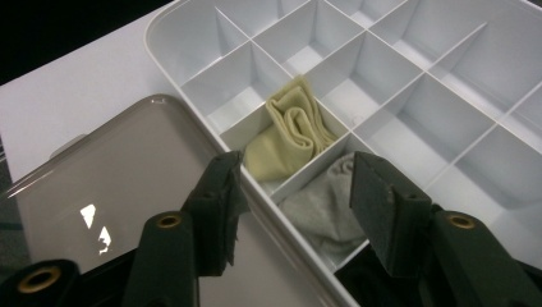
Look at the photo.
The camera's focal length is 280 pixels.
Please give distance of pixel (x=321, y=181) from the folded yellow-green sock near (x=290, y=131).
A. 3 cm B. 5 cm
B. 5 cm
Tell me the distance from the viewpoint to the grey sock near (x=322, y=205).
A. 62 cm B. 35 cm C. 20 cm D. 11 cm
C. 20 cm
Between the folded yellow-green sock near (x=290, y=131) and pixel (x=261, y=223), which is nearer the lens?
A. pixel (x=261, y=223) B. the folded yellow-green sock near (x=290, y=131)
B. the folded yellow-green sock near (x=290, y=131)
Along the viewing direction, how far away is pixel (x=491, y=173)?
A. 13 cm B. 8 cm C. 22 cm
C. 22 cm
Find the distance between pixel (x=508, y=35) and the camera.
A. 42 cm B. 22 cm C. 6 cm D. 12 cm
B. 22 cm
